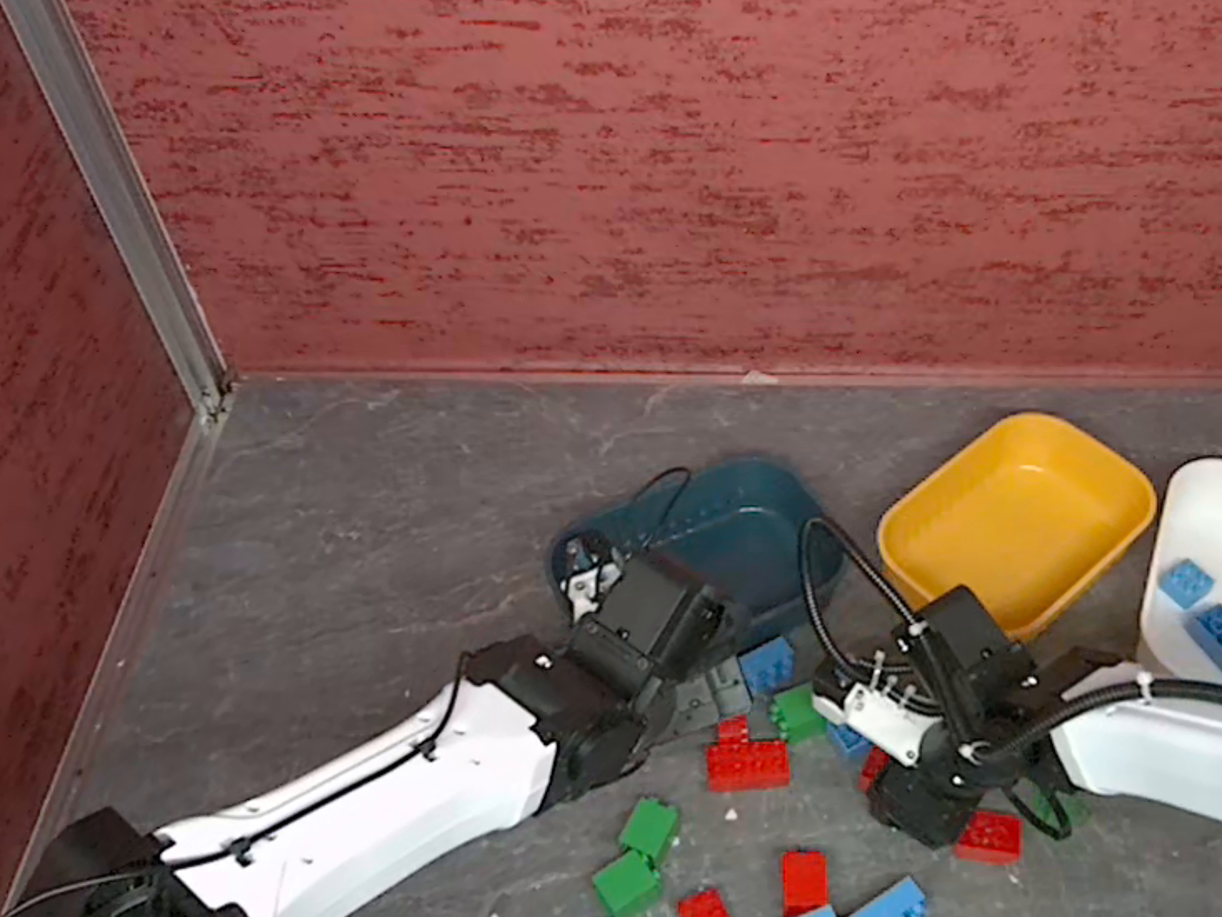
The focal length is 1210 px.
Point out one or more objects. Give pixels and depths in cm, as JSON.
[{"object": "red lego", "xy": [996, 839], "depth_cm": 91.7}, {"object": "red lego flat near bin", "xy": [739, 761], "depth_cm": 95.5}, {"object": "blue lego near white bin", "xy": [1214, 629], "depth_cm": 102.9}, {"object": "blue lego near teal bin", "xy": [769, 667], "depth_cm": 100.3}, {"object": "green lego near teal bin", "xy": [792, 717], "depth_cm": 97.4}, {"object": "small blue lego", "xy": [1184, 581], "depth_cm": 106.2}]
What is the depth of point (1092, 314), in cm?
119.8
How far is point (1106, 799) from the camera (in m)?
0.951
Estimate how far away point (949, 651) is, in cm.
77.0
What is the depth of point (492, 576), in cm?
109.0
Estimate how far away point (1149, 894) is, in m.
0.905
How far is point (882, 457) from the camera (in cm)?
118.3
